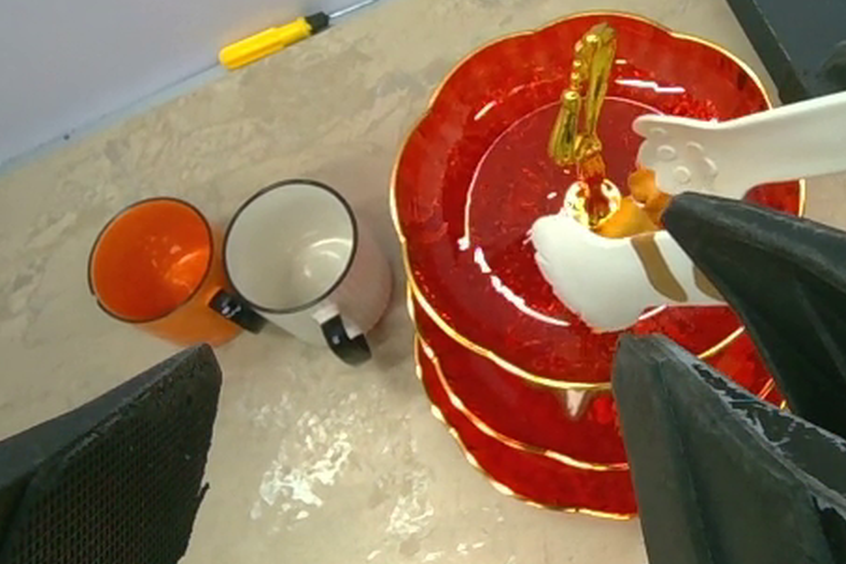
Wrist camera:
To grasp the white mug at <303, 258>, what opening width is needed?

11.4 cm

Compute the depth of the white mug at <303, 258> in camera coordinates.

55.8 cm

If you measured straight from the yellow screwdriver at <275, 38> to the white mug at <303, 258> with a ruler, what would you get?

22.5 cm

